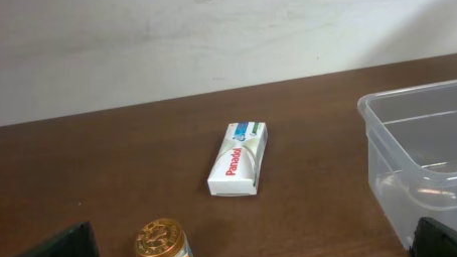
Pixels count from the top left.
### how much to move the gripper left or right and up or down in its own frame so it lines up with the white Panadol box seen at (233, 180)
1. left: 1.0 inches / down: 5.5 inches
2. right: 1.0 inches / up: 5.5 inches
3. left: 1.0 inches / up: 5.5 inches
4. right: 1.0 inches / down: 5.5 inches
1

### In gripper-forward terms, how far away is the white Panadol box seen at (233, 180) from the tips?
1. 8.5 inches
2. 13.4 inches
1

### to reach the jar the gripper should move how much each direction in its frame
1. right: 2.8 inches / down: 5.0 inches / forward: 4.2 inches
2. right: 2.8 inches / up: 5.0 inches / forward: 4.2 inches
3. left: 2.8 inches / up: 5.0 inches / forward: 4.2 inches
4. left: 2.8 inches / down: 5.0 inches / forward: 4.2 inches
4

